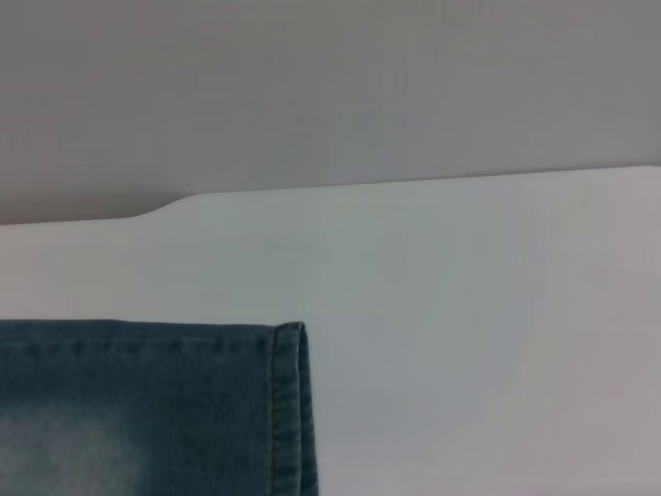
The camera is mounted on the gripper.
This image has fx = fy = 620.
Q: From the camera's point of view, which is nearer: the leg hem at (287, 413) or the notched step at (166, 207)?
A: The leg hem
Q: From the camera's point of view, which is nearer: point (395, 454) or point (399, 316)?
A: Point (395, 454)
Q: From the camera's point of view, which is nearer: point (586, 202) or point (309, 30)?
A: Point (309, 30)
